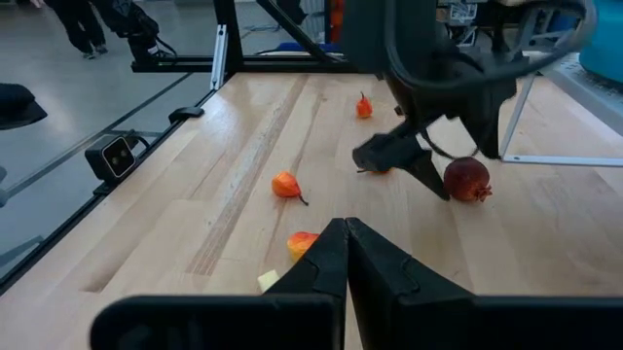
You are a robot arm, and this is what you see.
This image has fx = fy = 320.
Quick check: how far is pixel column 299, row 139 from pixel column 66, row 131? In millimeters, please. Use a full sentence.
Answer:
The straight-line distance between pixel column 299, row 139 and pixel column 66, row 131 is 2651 mm.
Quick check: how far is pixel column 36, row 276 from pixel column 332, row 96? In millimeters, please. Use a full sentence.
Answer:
The straight-line distance between pixel column 36, row 276 and pixel column 332, row 96 is 509 mm.
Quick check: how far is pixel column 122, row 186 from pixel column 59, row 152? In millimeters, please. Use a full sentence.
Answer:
The straight-line distance between pixel column 122, row 186 and pixel column 59, row 152 is 2277 mm.
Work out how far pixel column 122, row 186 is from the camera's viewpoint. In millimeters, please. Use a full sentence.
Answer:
From where the picture was taken, pixel column 122, row 186 is about 414 mm away.
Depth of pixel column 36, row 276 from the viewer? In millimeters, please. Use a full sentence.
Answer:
The distance from the camera to pixel column 36, row 276 comes out to 304 mm.
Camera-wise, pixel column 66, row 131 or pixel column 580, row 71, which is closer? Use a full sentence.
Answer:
Between pixel column 66, row 131 and pixel column 580, row 71, the one more in the foreground is pixel column 580, row 71.
